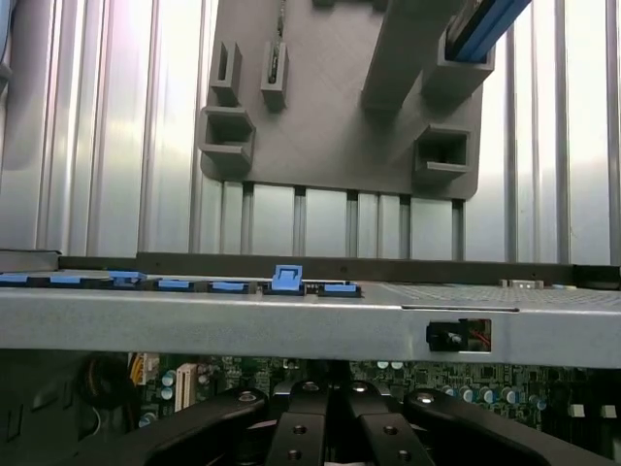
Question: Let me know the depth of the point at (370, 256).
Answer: 0.284 m

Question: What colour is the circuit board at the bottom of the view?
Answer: Green

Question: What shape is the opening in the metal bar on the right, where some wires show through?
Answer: The opening is roughly rectangular.

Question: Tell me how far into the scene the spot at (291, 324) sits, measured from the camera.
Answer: 0.116 m

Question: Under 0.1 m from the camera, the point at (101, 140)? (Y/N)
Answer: N

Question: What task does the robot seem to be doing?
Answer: Working on an opened computer

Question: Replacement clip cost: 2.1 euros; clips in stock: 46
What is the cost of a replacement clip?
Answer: A replacement clip costs 2.1 euros.

